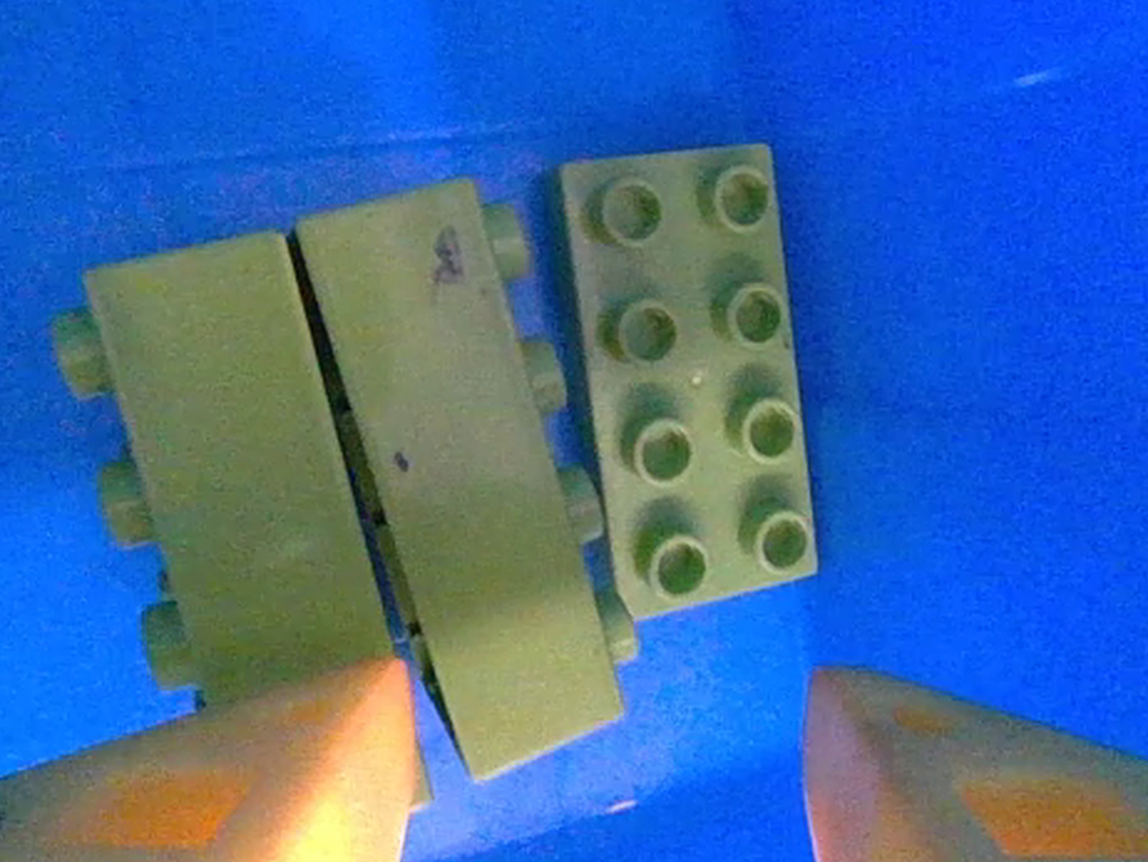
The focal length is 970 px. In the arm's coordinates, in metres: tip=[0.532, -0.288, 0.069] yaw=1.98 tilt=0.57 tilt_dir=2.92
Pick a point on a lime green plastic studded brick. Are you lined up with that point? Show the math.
Lime green plastic studded brick: pixel (679, 274)
Spot straight below the gripper: (553, 660)
Error right in the picture: about 0.024 m
Error up in the picture: about 0.044 m
Picture right, in the arm's axes = (cos(yaw), sin(yaw)) = (cos(1.98), sin(1.98)) = (-0.398, 0.917)
Picture up, in the arm's axes = (-sin(yaw), cos(yaw)) = (-0.917, -0.398)
Move = error right * picture right + error up * picture up = 0.024 * (-0.398, 0.917) + 0.044 * (-0.917, -0.398) = (-0.050, 0.004) m
Target = tip + move = (0.532, -0.288) + (-0.050, 0.004) = (0.482, -0.284) m
Distance to move = sqrt((-0.050)^2 + 0.004^2) = 0.050 m
Lined up (within 0.02 m)? 0.050 >= 0.02, so no
